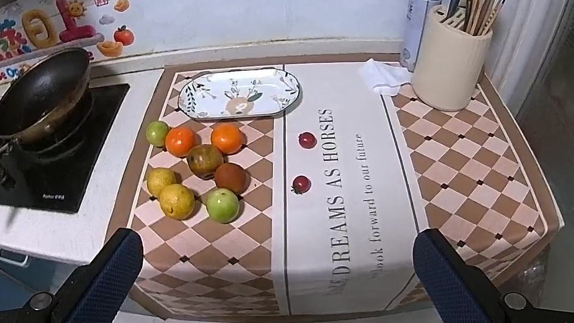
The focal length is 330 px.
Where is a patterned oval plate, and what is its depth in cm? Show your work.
Position in the image: (266, 92)
Opposite edges: (179, 97), (299, 90)
Apparent size = sqrt((299 - 179)^2 + (97 - 90)^2) = 120 px
Actual size ≈ 27.6 cm
Depth = focal length * actual size / apparent size = 330 * 27.6 / 120 = 75.9 cm
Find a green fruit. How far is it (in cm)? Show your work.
Position in the image: (222, 203)
Opposite edges: (217, 188), (229, 222)
Apparent size = sqrt((229 - 217)^2 + (222 - 188)^2) = 36 px
Actual size ≈ 6.0 cm
Depth = focal length * actual size / apparent size = 330 * 6.0 / 36 = 55.0 cm
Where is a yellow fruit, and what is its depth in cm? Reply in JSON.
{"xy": [175, 199], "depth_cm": 51.1}
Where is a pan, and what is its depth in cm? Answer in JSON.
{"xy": [41, 99], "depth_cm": 70.0}
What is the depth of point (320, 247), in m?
0.50
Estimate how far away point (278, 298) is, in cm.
56.0
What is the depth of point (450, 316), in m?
0.08
